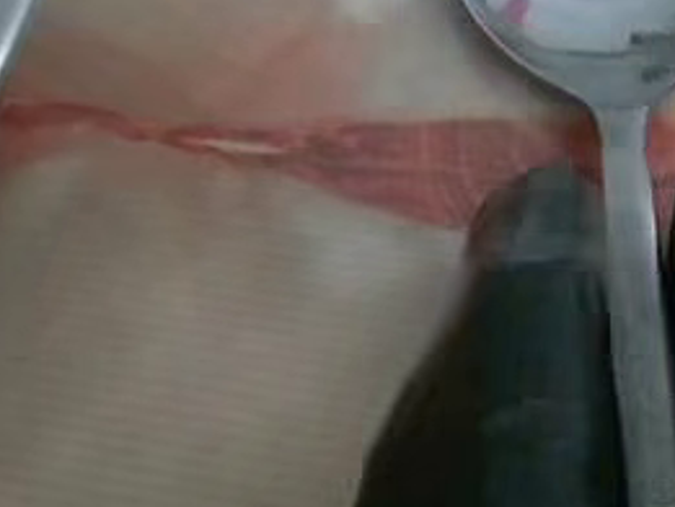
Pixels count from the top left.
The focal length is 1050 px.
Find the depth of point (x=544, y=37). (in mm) 123
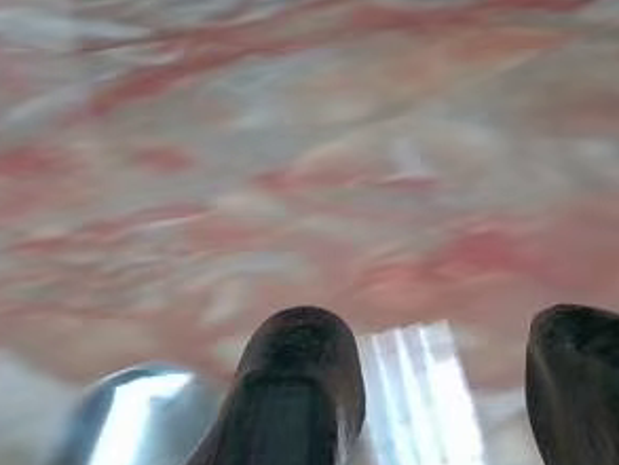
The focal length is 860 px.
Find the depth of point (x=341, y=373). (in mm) 85
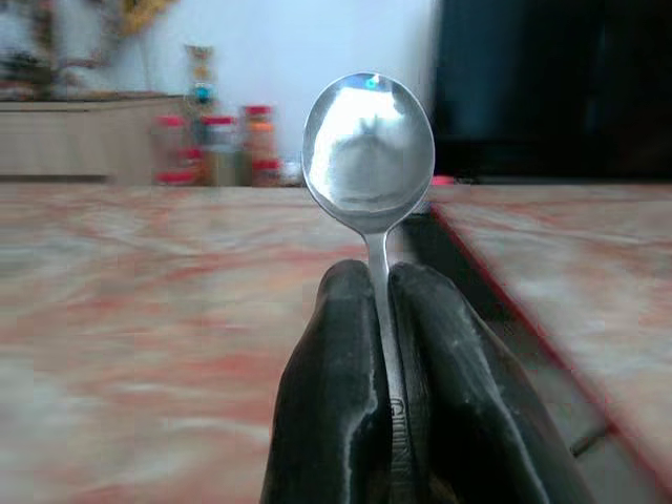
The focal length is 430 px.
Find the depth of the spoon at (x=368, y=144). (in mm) 126
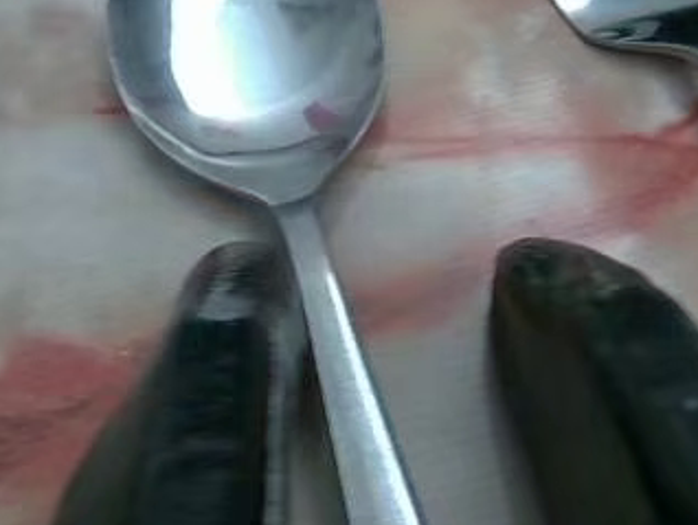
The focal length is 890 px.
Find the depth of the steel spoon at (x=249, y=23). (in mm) 121
